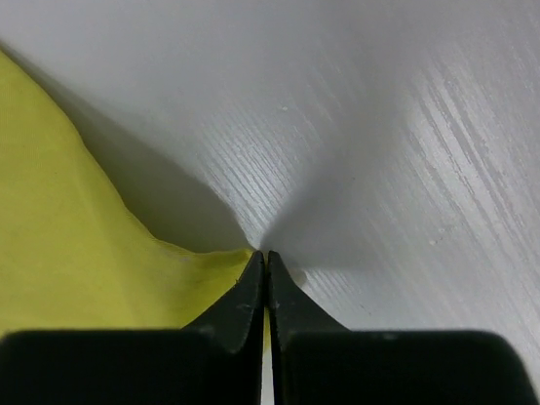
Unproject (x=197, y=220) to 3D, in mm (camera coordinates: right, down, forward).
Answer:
(-29, 7, 150)

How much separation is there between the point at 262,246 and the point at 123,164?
2.48 inches

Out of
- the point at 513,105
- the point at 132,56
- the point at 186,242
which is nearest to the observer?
the point at 513,105

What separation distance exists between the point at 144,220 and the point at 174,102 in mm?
51

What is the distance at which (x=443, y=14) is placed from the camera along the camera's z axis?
0.11m

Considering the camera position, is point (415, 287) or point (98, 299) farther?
point (98, 299)

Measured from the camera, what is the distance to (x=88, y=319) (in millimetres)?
176

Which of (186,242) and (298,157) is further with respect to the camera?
(186,242)

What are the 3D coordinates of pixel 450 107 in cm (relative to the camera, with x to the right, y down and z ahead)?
(5.5, -2.9, 11.5)

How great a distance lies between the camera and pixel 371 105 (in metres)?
0.12

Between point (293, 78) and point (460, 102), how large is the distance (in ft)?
0.17

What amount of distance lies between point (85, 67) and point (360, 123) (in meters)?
0.10

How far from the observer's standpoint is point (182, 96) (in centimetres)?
13.3

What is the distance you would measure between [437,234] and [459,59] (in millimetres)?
56

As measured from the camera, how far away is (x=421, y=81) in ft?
0.37

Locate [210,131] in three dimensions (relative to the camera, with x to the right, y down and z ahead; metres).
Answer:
(-0.021, -0.025, 0.135)

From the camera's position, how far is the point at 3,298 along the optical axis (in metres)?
0.18

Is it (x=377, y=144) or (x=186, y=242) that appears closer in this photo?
(x=377, y=144)

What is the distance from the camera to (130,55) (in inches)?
5.19

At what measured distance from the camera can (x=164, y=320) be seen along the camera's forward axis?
16.0 cm

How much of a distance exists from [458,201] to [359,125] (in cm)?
4.1

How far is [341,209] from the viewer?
0.14 m

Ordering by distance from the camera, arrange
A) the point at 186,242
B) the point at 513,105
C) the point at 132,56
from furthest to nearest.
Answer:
the point at 186,242, the point at 132,56, the point at 513,105
